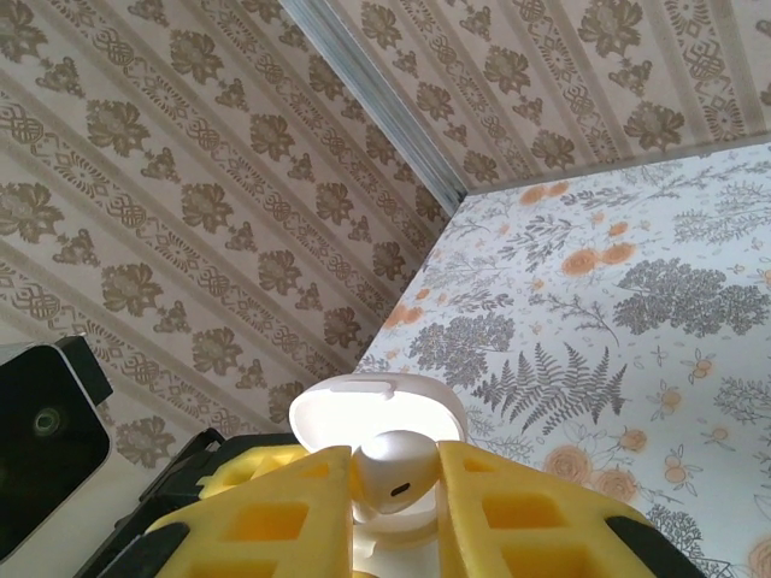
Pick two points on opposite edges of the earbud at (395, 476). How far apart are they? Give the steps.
Physical size ≈ 1.4 cm
Endpoints: (394, 431), (397, 511)
Size in pixels = √((397 − 394)² + (511 − 431)²) = 80 px
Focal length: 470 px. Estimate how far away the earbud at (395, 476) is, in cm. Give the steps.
Distance from the camera = focal length × physical size / size in pixels = 470 × 1.4 / 80 = 8.2 cm
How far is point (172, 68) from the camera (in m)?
0.599
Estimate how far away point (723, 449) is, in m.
0.321
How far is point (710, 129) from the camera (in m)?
0.534
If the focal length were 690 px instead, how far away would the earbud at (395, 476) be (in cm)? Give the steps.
Distance from the camera = focal length × physical size / size in pixels = 690 × 1.4 / 80 = 12.1 cm
